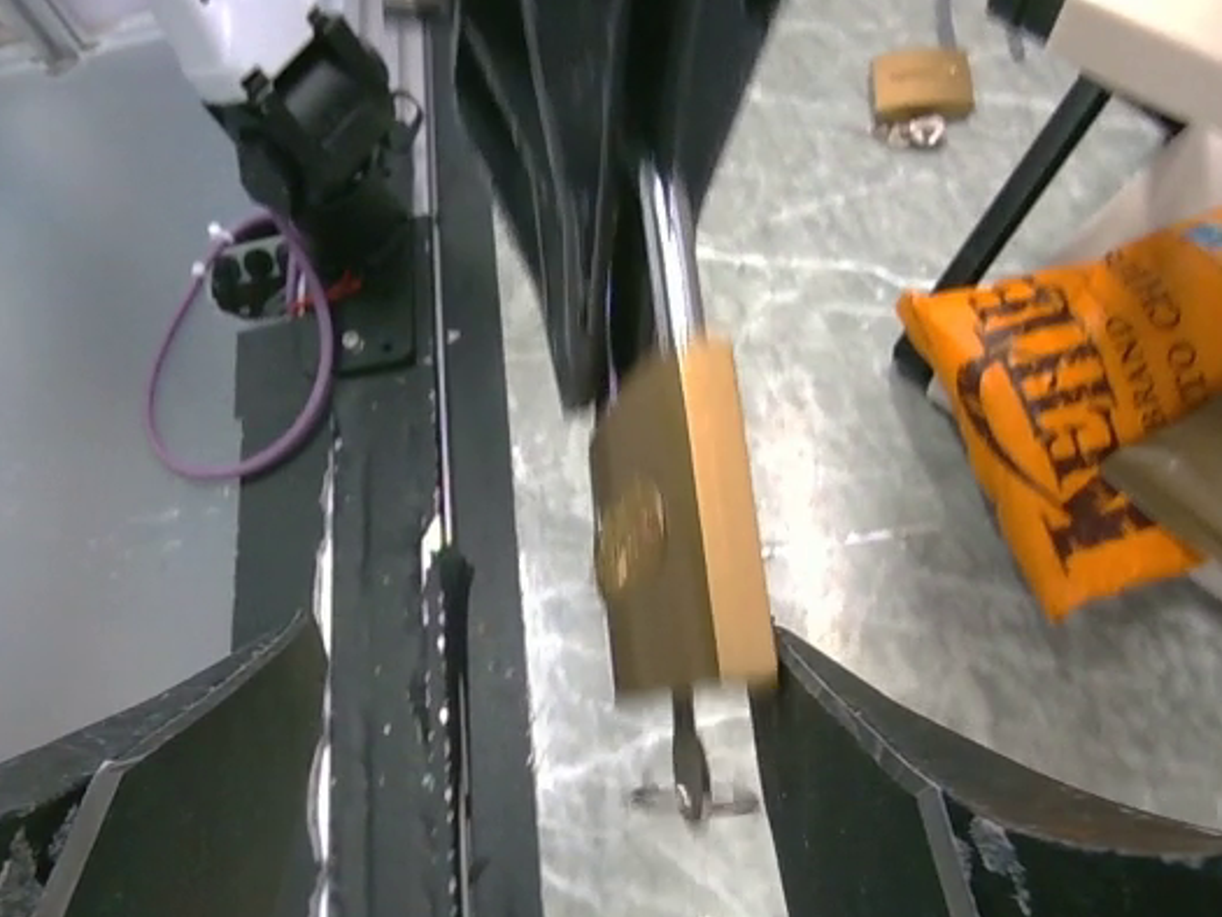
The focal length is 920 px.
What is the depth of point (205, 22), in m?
0.41
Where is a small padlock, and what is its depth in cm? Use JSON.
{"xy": [922, 80], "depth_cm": 54.9}
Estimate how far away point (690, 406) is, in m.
0.13
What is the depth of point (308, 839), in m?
0.44
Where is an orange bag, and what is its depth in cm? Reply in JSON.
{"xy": [1062, 364], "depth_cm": 40.5}
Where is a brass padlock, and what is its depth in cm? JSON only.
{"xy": [678, 557], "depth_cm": 12.9}
